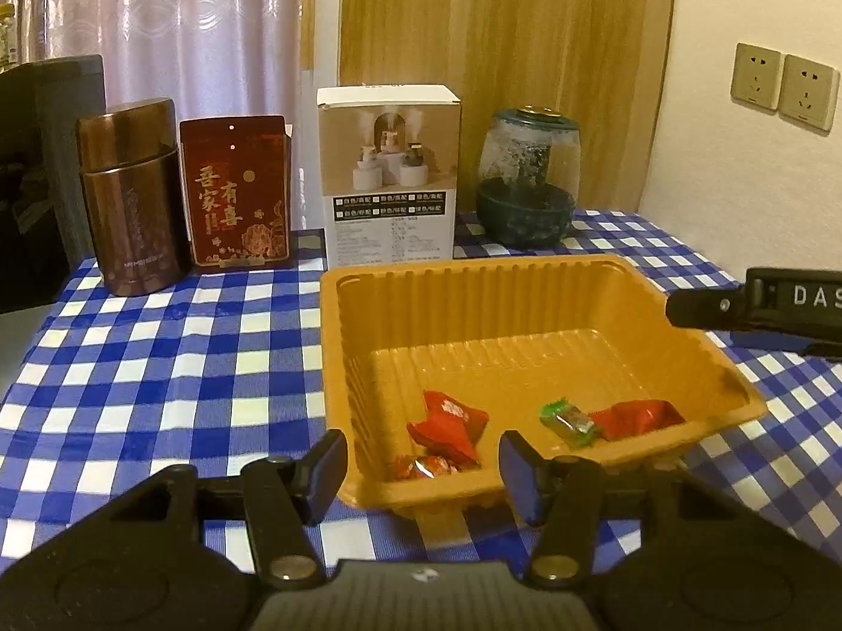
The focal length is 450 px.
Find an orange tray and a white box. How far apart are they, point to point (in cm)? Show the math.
Orange tray: at (511, 336), depth ≈ 39.0 cm
White box: at (388, 141), depth ≈ 38.8 cm
Difference in the image plane ≈ 21.1 cm
Depth difference = 39.0 - 38.8 = 0.2 cm
Distance = √(difference in the image plane² + depth difference²) = √(21.1² + 0.2²) = 21.1 cm
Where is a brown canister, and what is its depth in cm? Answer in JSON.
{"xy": [128, 146], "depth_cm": 33.5}
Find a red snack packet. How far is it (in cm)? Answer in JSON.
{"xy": [635, 417], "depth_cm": 26.5}
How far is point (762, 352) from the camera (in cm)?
38.8
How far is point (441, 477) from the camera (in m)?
0.193
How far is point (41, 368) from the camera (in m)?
0.296
